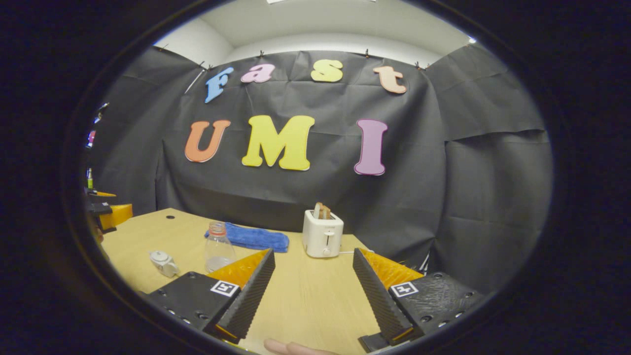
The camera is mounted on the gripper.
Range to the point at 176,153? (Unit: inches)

About 29.9 in

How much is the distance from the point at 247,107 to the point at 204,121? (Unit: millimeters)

About 340 mm

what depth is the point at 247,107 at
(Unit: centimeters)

About 78.3 cm

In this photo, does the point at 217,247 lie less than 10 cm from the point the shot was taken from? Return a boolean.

False

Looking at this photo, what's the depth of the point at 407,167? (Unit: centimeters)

About 64.8 cm

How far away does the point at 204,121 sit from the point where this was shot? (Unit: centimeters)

About 80.9 cm

